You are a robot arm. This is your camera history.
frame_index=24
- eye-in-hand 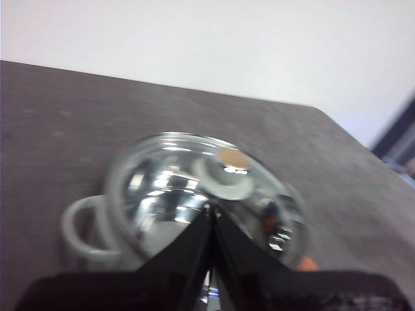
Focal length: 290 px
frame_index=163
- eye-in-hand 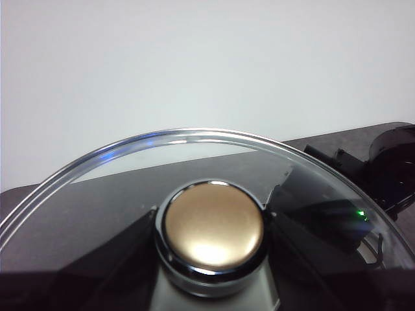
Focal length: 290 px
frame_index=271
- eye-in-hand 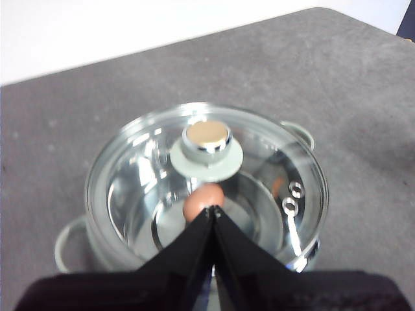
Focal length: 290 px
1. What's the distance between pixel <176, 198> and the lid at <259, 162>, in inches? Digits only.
4.7
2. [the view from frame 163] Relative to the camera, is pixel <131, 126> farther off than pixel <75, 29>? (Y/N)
Y.
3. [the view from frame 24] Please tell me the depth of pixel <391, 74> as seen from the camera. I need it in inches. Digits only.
48.2
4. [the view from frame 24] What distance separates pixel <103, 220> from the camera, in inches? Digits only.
11.2
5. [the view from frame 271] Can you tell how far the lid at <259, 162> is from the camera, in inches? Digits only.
14.9
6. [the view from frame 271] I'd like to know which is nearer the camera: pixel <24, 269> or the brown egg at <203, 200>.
brown egg at <203, 200>
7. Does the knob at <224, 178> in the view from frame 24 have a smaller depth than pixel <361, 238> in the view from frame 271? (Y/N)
Y.
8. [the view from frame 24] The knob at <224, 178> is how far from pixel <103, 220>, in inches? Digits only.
4.9
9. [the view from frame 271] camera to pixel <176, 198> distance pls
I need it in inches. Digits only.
15.1
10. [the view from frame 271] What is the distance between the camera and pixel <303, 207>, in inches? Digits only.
11.6
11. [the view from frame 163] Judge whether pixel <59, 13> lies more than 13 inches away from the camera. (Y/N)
Y.
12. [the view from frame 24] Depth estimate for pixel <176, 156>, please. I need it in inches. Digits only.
15.8
